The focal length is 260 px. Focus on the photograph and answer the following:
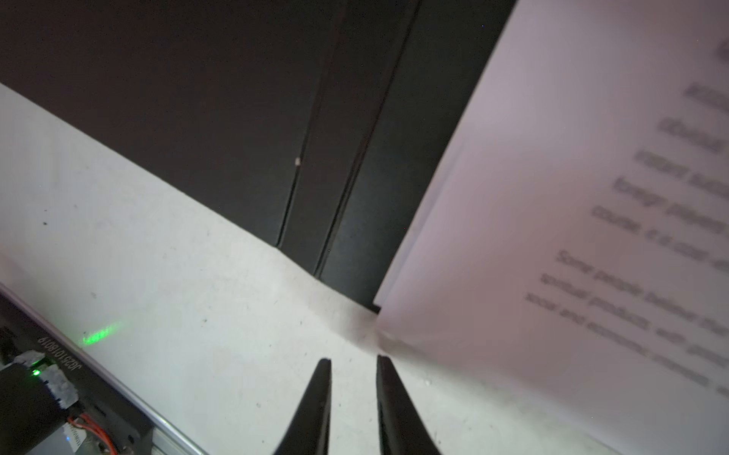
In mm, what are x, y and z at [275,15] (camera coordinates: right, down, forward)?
(-23, -58, 76)

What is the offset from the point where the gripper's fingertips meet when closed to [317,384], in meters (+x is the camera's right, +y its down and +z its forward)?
(-0.010, -0.005, -0.016)

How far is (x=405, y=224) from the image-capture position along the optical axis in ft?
0.271

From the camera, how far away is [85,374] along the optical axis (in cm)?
20.9

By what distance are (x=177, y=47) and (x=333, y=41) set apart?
60mm

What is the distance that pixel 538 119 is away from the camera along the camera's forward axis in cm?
6.3

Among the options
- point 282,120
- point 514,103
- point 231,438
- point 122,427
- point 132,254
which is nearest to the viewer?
point 514,103

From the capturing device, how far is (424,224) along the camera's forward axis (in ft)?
0.265

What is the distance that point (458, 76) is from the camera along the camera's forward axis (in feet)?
0.214

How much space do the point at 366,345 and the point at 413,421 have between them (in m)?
0.042

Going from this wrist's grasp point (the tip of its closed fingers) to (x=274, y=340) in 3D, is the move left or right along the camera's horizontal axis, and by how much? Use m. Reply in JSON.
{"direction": "left", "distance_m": 0.037}

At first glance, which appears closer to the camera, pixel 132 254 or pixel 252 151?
pixel 252 151

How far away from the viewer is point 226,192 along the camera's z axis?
103 millimetres

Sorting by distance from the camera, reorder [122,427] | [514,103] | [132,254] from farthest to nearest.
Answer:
[122,427] > [132,254] > [514,103]

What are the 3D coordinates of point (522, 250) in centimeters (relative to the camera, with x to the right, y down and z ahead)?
(4.8, 0.7, 7.3)

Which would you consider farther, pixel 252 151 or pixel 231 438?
pixel 231 438

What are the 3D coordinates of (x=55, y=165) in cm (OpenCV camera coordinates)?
(-16.2, -3.1, 13.9)

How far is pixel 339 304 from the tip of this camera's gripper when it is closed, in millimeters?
23

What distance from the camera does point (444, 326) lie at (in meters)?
0.089

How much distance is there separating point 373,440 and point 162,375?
150 millimetres

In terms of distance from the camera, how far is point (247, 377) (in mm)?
141

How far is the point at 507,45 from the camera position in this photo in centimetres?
6.0

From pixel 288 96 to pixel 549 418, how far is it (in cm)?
13.2

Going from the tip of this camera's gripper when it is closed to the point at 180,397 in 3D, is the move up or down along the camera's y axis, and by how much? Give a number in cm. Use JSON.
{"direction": "down", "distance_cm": 6.0}

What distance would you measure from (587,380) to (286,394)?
0.127m

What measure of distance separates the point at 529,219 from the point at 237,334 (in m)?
0.136

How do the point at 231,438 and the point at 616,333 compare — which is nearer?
the point at 616,333
